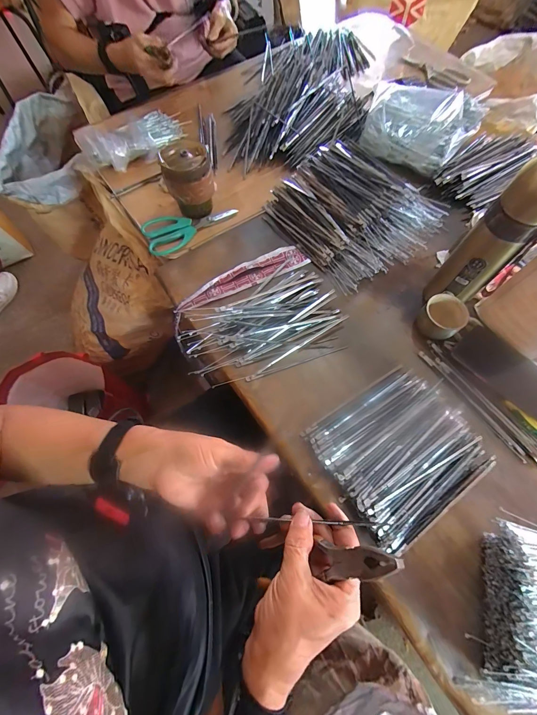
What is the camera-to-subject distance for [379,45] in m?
0.96

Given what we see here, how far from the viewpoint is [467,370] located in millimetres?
458

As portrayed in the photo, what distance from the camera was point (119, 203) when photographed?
2.005ft

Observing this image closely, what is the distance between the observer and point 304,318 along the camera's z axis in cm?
48.7

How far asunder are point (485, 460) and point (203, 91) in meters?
1.02

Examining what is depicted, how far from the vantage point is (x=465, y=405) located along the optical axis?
0.44 m

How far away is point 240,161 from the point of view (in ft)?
2.21

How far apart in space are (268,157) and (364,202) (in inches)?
10.70

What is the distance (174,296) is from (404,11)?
1429mm

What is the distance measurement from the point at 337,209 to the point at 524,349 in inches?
14.86

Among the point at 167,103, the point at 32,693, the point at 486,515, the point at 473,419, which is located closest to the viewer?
the point at 32,693

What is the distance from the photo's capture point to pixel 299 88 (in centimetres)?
66.4

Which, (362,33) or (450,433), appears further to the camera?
(362,33)

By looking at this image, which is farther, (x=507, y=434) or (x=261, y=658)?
(x=507, y=434)

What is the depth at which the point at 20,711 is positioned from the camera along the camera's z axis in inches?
6.50

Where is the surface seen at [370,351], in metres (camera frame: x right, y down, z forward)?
(0.165, -0.010, 0.487)

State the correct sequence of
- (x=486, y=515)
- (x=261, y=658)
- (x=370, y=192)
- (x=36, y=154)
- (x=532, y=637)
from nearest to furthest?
(x=261, y=658) → (x=532, y=637) → (x=486, y=515) → (x=370, y=192) → (x=36, y=154)

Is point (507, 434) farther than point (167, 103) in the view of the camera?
No

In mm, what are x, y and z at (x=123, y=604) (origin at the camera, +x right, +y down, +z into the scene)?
(-135, 231, 279)

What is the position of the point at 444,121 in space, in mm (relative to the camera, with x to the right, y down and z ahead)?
(353, -474, 598)

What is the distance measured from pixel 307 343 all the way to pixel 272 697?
383mm

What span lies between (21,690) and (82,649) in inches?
1.77

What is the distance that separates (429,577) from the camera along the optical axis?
36.3 centimetres
